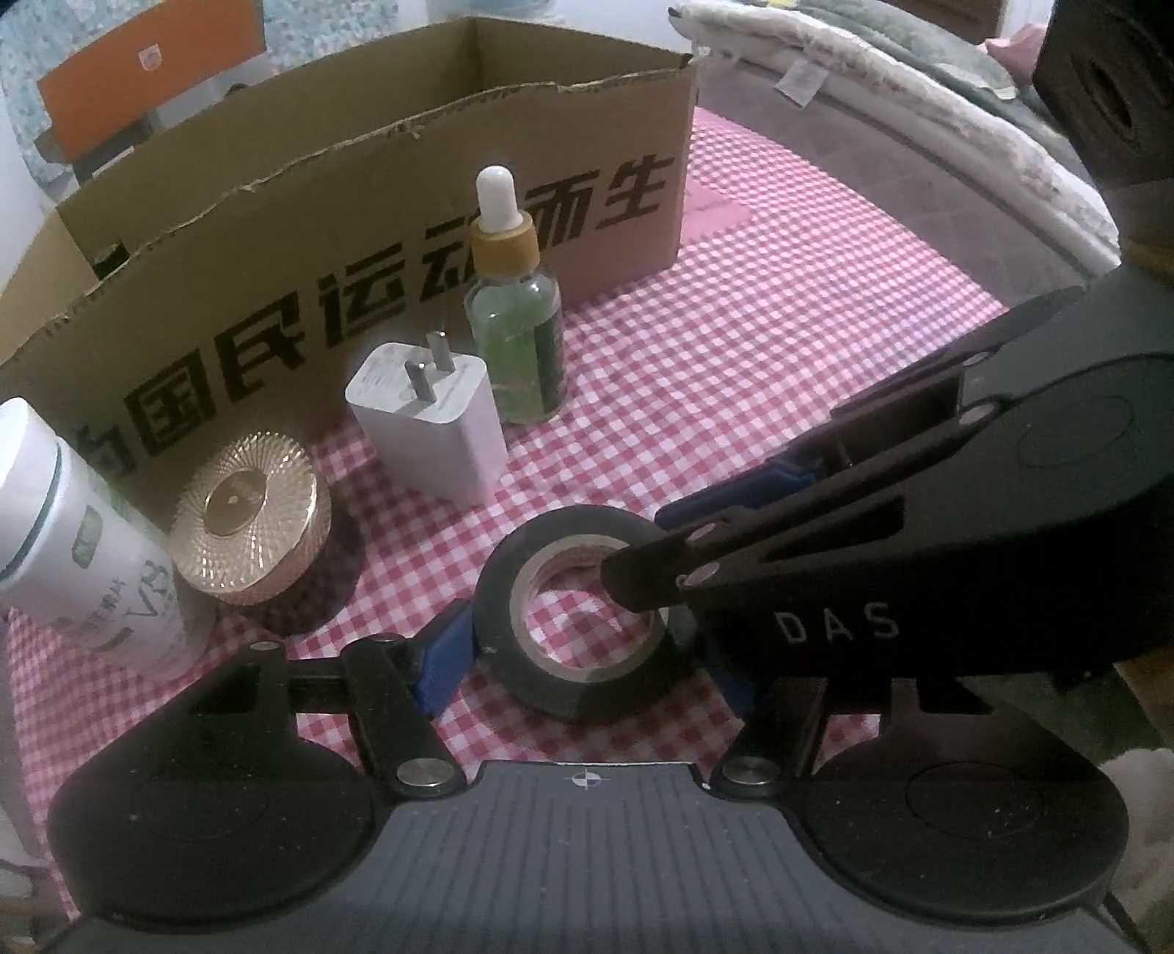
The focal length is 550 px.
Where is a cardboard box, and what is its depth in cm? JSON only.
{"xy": [291, 230], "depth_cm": 13.2}
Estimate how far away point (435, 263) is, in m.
0.17
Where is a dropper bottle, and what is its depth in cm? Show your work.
Position in the image: (515, 303)
Edges: (465, 309), (555, 282)
Size in the image = √((555 - 465)² + (309 - 282)²) = 94 px
Physical size ≈ 2.9 cm
Depth = focal length × physical size / size in the image = 550 × 2.9 / 94 = 17.0 cm
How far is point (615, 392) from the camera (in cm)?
21.1
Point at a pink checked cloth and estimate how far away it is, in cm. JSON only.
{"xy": [797, 296], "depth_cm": 24.4}
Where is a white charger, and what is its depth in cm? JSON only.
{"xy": [425, 409], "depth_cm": 15.1}
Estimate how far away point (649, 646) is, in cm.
14.1
